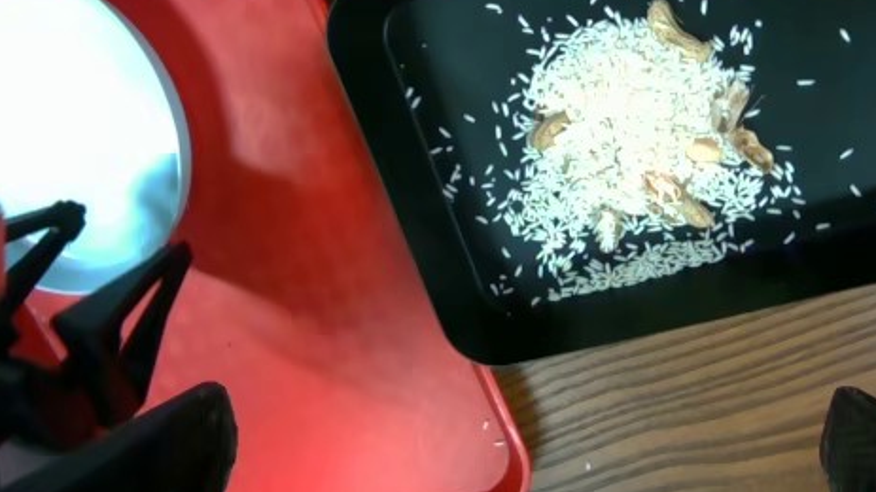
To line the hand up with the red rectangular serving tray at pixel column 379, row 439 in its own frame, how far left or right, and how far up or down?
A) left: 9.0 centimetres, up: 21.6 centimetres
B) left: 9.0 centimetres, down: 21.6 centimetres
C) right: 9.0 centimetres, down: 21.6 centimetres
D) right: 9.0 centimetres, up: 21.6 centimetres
B)
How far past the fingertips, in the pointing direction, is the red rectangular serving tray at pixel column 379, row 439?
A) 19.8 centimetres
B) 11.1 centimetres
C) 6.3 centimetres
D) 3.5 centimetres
A)
